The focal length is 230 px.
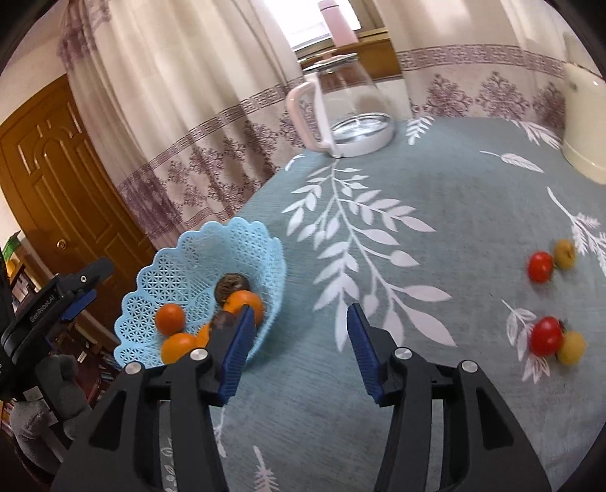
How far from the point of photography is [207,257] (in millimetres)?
284

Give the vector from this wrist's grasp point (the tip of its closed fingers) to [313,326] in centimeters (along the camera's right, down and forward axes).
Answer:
(1.0, 3.0, 6.4)

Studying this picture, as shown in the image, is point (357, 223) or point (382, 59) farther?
point (382, 59)

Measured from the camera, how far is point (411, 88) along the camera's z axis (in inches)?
15.20

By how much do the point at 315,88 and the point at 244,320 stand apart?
38.3 cm

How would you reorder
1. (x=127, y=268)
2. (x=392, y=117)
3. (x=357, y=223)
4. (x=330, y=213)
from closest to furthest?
1. (x=357, y=223)
2. (x=330, y=213)
3. (x=392, y=117)
4. (x=127, y=268)

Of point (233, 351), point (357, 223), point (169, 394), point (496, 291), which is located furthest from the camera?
point (357, 223)

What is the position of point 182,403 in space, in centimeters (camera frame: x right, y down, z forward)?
(-3.4, 4.5, 5.0)

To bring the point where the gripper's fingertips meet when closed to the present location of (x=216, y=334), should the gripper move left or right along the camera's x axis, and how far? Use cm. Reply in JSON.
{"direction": "left", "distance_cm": 3.7}

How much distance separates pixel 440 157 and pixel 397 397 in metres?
0.35

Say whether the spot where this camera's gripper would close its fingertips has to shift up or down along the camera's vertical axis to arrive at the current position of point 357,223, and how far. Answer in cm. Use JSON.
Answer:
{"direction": "up", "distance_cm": 6.6}

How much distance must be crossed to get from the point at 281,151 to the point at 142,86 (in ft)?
2.44

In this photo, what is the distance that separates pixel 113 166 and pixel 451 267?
5.330 ft

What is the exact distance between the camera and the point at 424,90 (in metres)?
0.37

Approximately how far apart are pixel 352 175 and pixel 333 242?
141 mm

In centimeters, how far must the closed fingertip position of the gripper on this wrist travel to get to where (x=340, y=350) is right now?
6.4

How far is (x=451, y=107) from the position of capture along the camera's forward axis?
1.285ft

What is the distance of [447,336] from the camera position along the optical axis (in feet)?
0.45

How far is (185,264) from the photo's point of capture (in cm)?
28.1

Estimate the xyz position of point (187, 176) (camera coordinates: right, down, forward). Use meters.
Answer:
(-0.597, -0.386, 1.078)

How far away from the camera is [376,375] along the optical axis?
70mm

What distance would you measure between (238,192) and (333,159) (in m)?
0.52

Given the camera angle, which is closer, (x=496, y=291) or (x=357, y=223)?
(x=496, y=291)

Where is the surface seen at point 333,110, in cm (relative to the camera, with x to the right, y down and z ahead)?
(6.0, -25.9, 37.5)

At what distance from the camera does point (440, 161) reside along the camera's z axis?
283 mm

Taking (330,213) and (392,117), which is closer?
(330,213)

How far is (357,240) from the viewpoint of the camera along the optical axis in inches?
9.68
